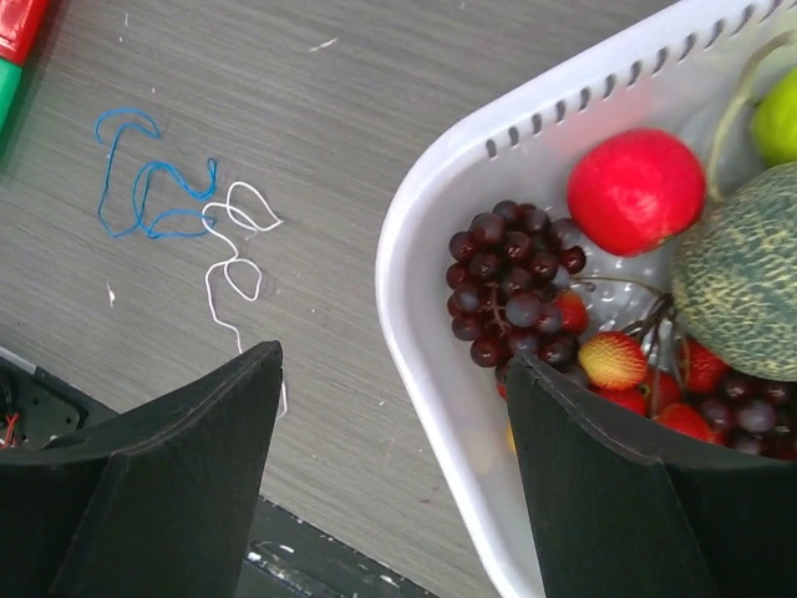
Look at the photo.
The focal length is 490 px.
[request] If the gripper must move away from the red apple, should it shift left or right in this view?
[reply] left
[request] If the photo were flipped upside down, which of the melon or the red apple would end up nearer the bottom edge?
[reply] the red apple
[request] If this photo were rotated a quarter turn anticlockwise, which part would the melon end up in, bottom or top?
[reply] top
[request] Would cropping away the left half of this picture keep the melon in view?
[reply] yes
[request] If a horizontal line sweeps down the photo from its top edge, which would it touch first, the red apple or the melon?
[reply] the red apple
